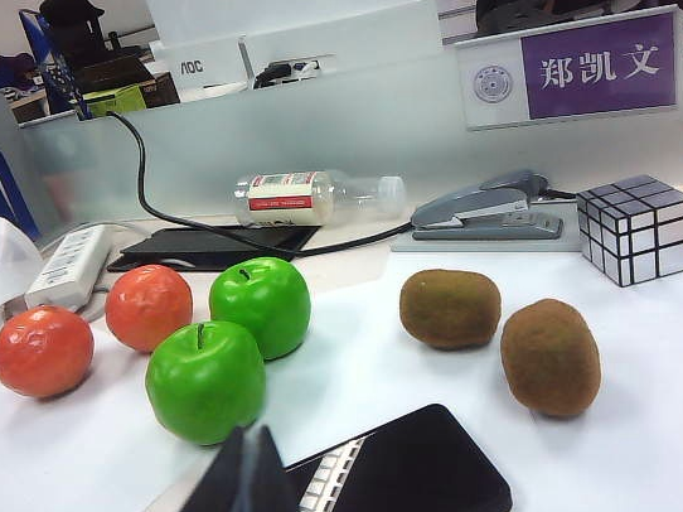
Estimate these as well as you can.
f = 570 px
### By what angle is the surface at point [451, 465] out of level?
~1°.

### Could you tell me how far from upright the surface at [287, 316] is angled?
~0°.

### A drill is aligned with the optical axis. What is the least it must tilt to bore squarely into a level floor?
~62°.

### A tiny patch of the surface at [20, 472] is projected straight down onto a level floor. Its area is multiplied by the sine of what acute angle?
~90°.

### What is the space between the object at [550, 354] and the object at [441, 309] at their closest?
~4.2 cm.

